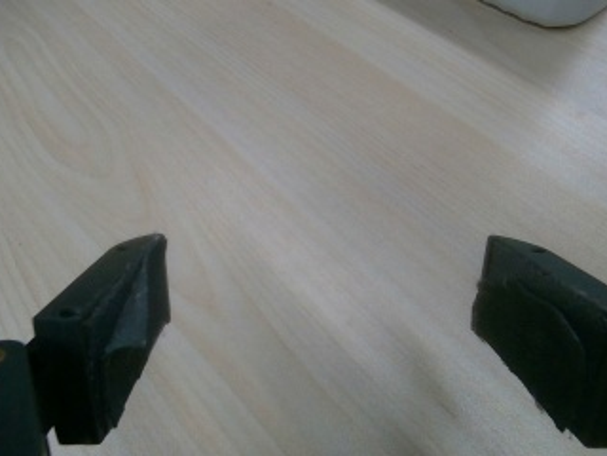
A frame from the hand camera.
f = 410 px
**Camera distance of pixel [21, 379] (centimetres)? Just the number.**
5.4

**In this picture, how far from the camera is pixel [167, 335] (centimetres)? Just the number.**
13.3

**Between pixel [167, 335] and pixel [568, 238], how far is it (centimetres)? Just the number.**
14.2

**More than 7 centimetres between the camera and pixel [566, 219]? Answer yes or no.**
yes

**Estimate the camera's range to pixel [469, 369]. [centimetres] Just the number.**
12.7

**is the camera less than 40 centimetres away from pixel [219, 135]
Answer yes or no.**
yes

